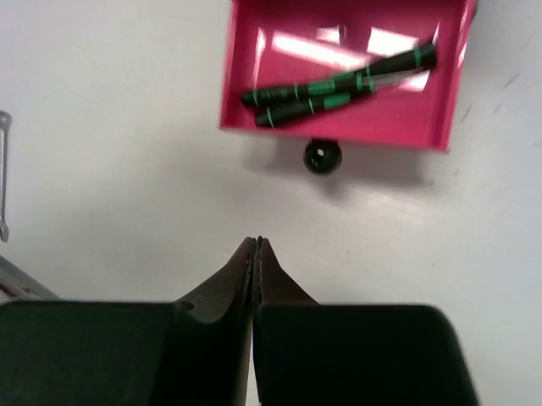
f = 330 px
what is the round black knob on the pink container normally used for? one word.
pulling
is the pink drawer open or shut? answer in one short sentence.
the pink drawer is open.
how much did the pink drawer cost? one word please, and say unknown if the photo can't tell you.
unknown
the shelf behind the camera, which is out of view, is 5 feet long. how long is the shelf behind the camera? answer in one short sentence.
the shelf behind the camera is 5 feet long.
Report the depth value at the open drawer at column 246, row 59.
11.1 in
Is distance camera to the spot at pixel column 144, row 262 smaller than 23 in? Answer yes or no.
Yes
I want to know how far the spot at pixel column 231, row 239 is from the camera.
14.0 in
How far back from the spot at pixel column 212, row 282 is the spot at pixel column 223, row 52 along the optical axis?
11.1 in
